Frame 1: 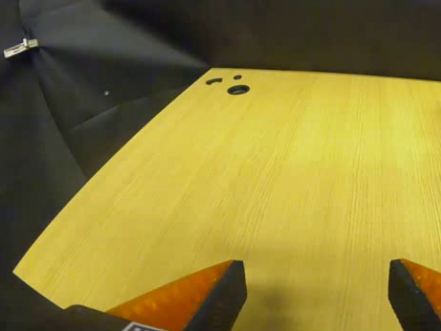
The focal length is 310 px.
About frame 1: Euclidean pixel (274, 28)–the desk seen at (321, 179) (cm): 43.0
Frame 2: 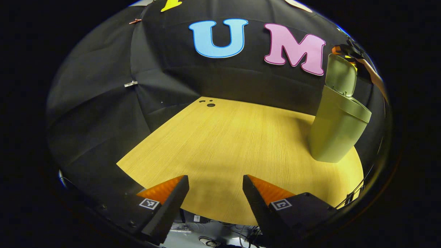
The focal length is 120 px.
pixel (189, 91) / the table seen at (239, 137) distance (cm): 55.7
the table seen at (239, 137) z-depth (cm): 46.7
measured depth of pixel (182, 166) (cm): 33.5
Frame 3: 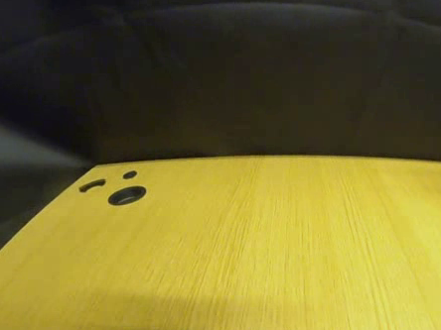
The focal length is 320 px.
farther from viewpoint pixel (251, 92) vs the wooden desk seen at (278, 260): pixel (251, 92)
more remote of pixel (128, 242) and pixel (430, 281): pixel (128, 242)
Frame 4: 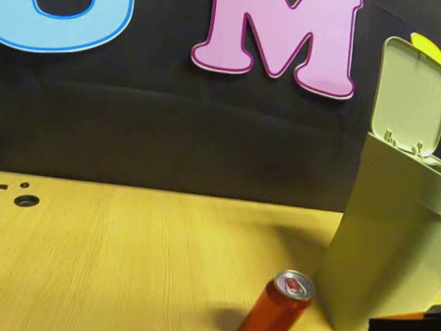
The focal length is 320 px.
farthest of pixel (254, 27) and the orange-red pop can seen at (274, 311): pixel (254, 27)
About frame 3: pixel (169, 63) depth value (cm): 40.5
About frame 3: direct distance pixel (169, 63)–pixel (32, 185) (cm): 32.6
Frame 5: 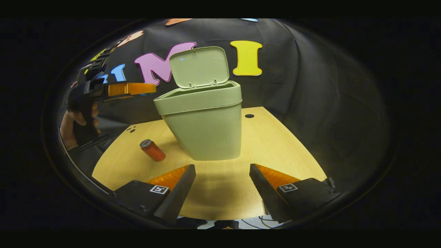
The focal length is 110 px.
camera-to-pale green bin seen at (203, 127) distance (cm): 27.0
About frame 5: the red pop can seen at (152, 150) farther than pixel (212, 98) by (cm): 14.2
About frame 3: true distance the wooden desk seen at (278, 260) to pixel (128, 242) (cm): 15.8
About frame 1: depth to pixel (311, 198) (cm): 40.6
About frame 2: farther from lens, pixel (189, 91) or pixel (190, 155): pixel (189, 91)
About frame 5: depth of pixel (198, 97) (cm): 21.0
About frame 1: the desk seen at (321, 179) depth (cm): 43.3
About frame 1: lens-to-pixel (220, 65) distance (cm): 78.0
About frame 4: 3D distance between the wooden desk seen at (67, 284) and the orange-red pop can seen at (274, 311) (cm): 28.1
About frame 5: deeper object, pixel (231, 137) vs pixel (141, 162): pixel (141, 162)
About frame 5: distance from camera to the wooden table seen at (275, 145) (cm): 39.9
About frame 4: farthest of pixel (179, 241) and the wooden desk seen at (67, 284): pixel (179, 241)
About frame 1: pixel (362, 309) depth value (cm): 26.2
